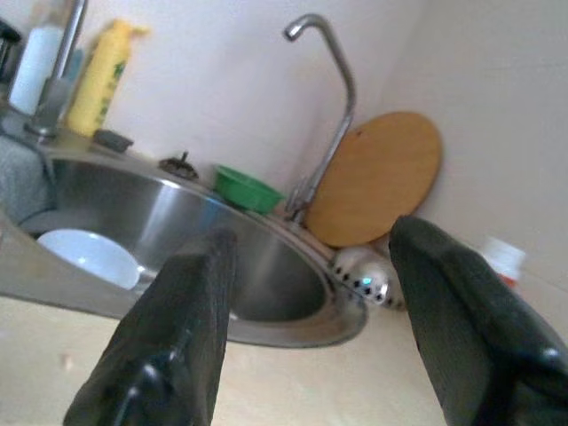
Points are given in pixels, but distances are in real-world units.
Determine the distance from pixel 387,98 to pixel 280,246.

16.9 in

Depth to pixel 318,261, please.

21.2 in

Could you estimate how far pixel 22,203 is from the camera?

15.3 in

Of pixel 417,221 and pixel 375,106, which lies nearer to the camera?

pixel 417,221

